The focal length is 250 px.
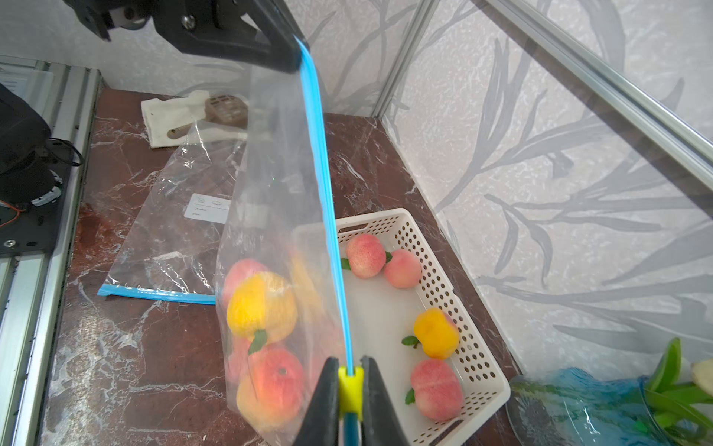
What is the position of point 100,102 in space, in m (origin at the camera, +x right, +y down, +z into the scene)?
(-0.497, -0.229, 0.500)

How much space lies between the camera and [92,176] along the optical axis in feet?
1.38

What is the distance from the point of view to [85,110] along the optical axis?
48.0 cm

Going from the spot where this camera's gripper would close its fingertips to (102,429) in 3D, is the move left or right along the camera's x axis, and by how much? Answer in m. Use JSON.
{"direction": "left", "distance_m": 0.275}

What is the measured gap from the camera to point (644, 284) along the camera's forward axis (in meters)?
0.39

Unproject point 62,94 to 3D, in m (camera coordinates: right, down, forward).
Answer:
(-0.554, -0.236, 0.484)

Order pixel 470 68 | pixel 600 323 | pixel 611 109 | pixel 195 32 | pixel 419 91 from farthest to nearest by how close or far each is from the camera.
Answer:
pixel 419 91 → pixel 470 68 → pixel 600 323 → pixel 611 109 → pixel 195 32

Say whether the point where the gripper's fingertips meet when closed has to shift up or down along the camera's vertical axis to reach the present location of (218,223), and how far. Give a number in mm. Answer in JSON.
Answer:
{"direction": "up", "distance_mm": 53}

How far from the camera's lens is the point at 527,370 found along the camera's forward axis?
51.6cm

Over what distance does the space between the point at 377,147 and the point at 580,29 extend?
460 millimetres

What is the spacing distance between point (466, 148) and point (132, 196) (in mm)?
700

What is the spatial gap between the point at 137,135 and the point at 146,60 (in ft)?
0.64

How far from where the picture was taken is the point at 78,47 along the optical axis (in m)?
0.51

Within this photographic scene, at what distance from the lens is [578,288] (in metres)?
0.46

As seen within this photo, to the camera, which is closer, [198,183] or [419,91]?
[198,183]

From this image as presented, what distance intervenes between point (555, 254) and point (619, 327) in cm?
13.5

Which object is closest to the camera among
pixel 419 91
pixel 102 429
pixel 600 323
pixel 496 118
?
pixel 102 429

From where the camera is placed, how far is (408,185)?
2.328 ft

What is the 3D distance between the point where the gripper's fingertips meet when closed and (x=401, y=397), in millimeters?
382

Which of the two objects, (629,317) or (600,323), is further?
(600,323)

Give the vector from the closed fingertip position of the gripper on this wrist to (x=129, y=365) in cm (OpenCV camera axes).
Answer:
(-27.6, 11.4, 22.0)

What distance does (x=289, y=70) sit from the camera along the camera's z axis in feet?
0.47

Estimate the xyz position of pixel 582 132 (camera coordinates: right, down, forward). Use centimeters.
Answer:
(40.4, -14.8, 43.0)

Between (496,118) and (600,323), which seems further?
(496,118)

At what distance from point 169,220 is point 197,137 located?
19.7 centimetres

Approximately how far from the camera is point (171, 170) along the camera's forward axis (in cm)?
47.4

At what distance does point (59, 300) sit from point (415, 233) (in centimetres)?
55.5
